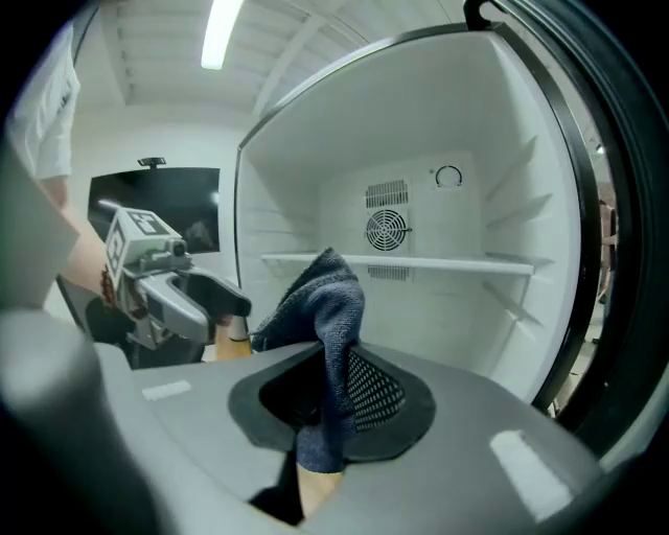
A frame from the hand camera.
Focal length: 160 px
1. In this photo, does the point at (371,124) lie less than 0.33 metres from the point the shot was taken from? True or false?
true
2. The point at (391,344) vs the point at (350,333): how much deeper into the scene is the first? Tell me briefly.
Close to 0.223 metres.
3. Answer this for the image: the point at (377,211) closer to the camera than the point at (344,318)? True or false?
false
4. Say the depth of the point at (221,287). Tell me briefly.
0.164 metres.
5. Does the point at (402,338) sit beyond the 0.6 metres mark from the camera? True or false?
false
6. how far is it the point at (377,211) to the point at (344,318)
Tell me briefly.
About 0.264 metres, straight-line.
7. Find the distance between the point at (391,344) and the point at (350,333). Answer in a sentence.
The distance is about 0.282 metres.
